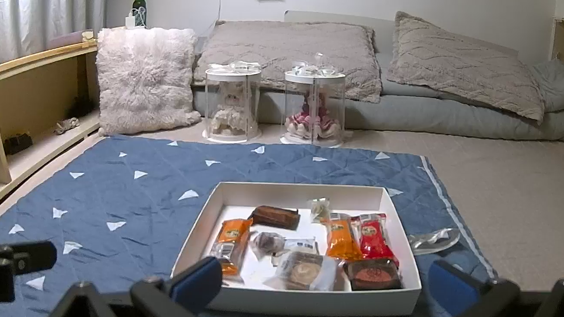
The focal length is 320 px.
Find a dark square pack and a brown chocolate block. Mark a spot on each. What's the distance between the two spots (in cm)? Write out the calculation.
Dark square pack: at (373, 273), depth ≈ 42.4 cm
Brown chocolate block: at (278, 218), depth ≈ 56.6 cm
Gap across the image ≈ 16.5 cm
Depth gap = 56.6 - 42.4 = 14.2 cm
Straight-line distance = √(gap across the image² + depth gap²) = √(16.5² + 14.2²) = 21.8 cm
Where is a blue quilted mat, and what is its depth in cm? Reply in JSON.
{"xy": [124, 192], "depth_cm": 60.2}
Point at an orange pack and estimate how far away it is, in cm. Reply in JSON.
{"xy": [342, 240], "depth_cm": 47.8}
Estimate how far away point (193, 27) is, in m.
1.296
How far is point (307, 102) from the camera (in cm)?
99.8
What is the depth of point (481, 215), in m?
0.653
